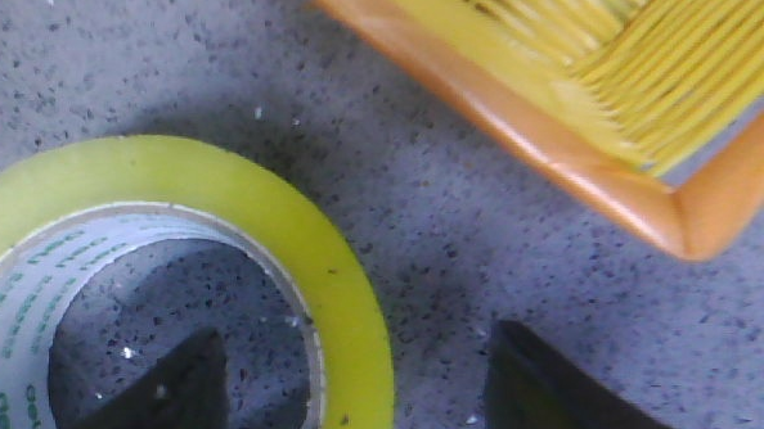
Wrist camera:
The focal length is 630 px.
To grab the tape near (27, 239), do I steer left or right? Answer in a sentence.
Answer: Horizontally, the tape near (27, 239) is offset from the gripper to the left.
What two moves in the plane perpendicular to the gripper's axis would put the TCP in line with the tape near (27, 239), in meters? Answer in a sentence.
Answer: The alignment correction needed for the tape near (27, 239) in the end effector's frame is 0.068 m left and 0.021 m up.
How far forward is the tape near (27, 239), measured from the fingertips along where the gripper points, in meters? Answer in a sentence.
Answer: Along the tool axis, the tape near (27, 239) sits beyond the tool tip by 0.028 m.
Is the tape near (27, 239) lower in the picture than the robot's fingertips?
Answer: No.
